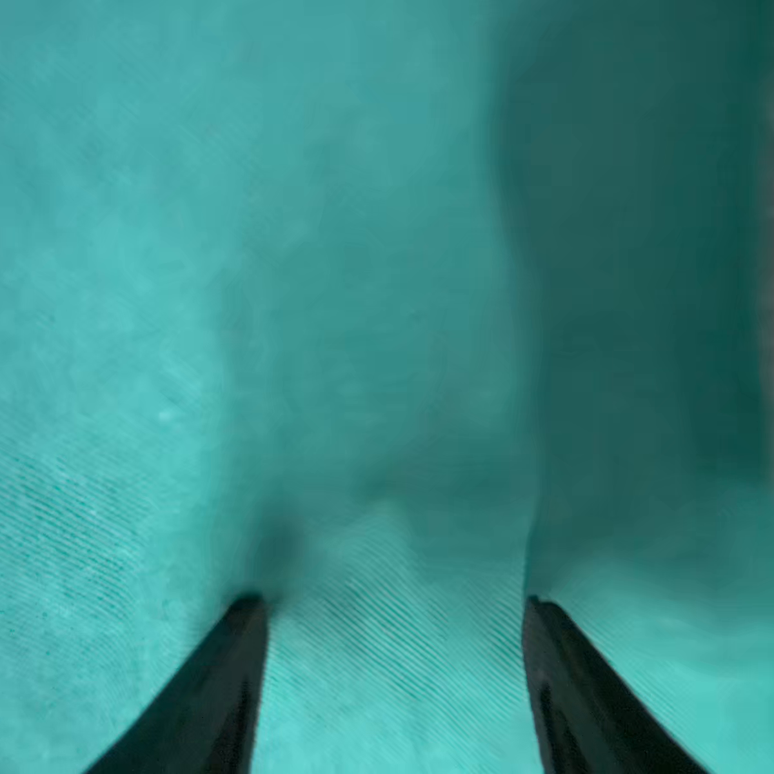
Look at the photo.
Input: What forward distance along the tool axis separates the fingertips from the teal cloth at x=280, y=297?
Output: 0.021 meters
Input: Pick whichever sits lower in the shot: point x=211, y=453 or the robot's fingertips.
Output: the robot's fingertips
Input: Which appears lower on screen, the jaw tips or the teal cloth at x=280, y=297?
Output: the jaw tips
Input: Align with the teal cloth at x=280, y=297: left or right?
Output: left
